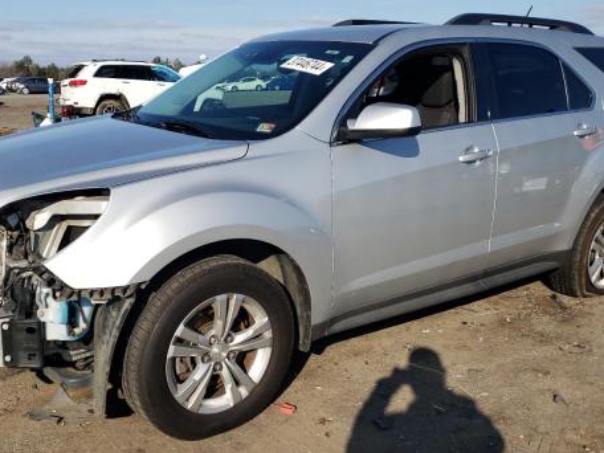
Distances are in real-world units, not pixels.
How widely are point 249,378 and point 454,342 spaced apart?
1.62 metres

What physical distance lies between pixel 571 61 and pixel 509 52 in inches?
25.7

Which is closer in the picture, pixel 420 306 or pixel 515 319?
pixel 420 306

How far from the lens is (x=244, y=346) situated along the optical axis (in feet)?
10.7

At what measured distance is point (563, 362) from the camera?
418cm

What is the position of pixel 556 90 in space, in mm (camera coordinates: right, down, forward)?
(1672, -891, 4593)

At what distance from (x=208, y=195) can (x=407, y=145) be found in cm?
120

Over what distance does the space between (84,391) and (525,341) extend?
277 cm

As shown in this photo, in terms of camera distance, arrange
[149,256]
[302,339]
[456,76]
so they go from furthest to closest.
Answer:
1. [456,76]
2. [302,339]
3. [149,256]

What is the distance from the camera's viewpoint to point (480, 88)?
4.14 meters

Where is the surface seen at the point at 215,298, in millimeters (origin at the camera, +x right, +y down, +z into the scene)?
(-382, 318, 3078)

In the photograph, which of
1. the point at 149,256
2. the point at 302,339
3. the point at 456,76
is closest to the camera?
the point at 149,256

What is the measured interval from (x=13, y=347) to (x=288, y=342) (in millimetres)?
1239

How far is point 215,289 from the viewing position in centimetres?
304

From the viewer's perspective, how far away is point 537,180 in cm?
434

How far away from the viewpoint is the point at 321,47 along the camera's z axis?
4001 mm

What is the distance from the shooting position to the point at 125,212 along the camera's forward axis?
2.84 metres

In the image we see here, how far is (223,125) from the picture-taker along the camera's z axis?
3620 mm

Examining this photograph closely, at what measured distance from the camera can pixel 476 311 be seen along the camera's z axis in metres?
4.93

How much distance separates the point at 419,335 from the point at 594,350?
1075 millimetres

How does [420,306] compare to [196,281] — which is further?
[420,306]

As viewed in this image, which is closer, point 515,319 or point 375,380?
point 375,380

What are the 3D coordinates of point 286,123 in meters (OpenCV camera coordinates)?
(-0.08, -0.51, 3.45)
